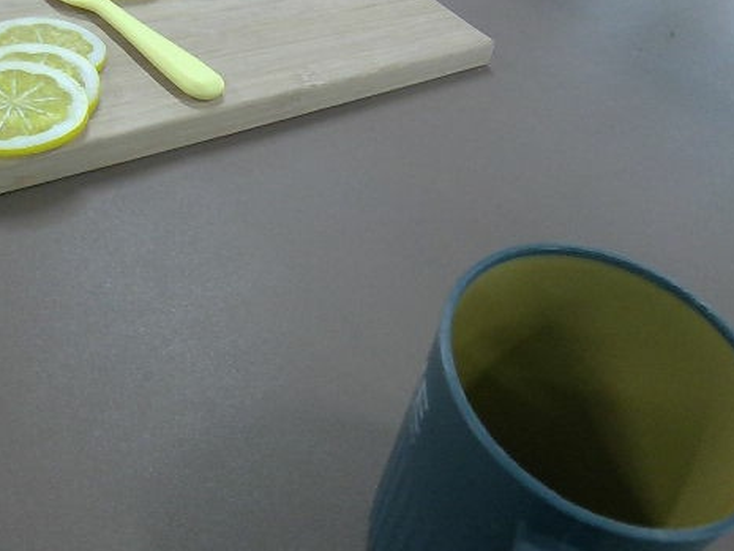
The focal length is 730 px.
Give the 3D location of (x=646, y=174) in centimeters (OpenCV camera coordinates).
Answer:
(16.0, -5.8, 42.0)

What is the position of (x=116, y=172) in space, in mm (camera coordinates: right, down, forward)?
(-112, -46, 327)

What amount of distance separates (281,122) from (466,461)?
261 millimetres

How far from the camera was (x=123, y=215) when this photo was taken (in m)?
0.31

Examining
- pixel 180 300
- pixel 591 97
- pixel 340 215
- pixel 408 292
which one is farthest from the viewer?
pixel 591 97

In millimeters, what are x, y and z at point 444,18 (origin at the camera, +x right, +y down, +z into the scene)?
(50, -167, 473)

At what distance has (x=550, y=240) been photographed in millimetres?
359

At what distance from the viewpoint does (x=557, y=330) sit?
21.3 centimetres

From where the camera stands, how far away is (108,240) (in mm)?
297

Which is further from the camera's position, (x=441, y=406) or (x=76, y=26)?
(x=76, y=26)

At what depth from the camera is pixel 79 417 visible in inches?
9.45

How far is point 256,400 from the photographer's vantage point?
0.849 feet

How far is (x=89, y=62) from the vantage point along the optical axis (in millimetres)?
337

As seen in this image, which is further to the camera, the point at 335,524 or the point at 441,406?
the point at 335,524

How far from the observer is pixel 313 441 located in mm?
252

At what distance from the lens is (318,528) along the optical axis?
230 mm

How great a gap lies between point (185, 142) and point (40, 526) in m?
0.19

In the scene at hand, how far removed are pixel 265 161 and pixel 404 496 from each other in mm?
206

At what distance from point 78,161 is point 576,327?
0.22m

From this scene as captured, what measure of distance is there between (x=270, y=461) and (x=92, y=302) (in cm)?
9.3

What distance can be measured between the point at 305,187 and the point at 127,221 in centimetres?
8.5

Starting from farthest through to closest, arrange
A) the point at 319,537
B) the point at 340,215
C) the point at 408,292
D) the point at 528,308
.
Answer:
the point at 340,215
the point at 408,292
the point at 319,537
the point at 528,308

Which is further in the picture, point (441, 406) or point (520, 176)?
point (520, 176)
